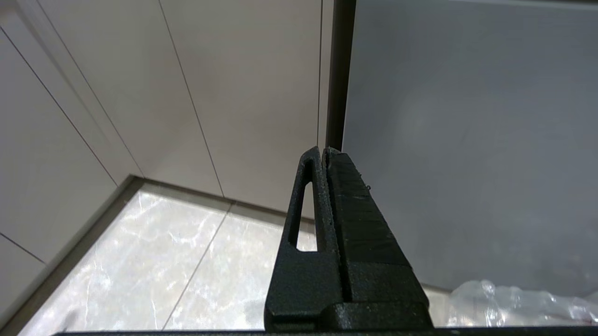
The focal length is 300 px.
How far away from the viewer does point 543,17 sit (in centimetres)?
34.2

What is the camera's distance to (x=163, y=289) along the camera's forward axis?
3.012 ft

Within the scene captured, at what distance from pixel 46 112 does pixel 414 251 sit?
1.021 meters

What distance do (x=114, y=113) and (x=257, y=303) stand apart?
68.3 centimetres

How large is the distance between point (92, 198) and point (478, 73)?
3.537 feet

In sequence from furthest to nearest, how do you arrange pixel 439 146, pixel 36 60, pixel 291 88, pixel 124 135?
1. pixel 124 135
2. pixel 36 60
3. pixel 291 88
4. pixel 439 146

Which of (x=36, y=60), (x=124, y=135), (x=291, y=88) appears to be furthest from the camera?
(x=124, y=135)

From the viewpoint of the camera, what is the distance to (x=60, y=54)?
28.74 inches

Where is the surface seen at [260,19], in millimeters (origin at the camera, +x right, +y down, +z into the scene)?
(-67, -259, 518)

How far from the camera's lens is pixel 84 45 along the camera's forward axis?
0.689m

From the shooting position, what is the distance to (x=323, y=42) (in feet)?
1.700

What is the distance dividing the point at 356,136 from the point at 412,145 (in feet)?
0.327

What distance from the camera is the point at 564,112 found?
1.346 feet

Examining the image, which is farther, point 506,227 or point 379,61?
point 506,227

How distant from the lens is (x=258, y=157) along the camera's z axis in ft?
2.648

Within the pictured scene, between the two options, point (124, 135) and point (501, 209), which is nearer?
point (501, 209)

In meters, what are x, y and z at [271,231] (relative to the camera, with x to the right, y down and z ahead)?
(-0.097, 0.212, 1.025)

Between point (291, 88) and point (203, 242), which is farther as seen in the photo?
point (203, 242)

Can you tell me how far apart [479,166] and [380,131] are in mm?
182

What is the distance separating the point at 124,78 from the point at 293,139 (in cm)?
44.2

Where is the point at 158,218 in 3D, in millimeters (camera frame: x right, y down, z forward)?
(-505, 178, 1073)

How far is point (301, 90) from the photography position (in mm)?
609

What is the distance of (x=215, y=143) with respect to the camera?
0.818 m
